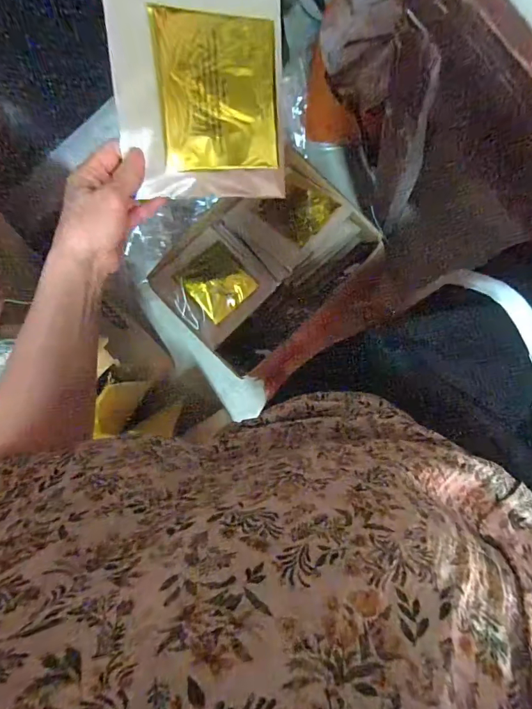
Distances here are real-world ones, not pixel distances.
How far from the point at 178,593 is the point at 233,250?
692 mm

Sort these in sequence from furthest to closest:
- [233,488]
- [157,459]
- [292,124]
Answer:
[292,124] → [157,459] → [233,488]

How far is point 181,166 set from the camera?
1.374 feet

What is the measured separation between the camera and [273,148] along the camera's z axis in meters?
0.427

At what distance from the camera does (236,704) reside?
12.6cm

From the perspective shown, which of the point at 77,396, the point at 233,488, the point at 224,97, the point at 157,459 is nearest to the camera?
the point at 233,488

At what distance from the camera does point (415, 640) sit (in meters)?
0.155

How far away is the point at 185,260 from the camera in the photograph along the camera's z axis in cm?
79.1

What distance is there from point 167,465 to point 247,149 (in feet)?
1.090

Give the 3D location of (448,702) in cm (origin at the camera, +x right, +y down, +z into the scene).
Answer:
(6.6, 12.6, 14.2)

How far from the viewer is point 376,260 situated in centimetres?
71.9

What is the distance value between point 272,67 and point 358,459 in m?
0.396

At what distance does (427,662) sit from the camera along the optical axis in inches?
5.89

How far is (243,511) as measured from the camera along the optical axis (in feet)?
0.665

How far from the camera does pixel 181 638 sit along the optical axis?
0.453ft

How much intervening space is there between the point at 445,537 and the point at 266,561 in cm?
9.4

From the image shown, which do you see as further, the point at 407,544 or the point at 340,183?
the point at 340,183

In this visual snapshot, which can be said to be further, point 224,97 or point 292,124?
point 292,124

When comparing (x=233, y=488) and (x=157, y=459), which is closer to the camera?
(x=233, y=488)

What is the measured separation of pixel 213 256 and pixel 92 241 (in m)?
0.430

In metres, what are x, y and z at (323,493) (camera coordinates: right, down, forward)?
(0.031, 0.075, 0.215)

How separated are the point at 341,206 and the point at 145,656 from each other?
0.721m

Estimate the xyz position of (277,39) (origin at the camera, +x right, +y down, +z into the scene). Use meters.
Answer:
(0.012, -0.316, 0.399)
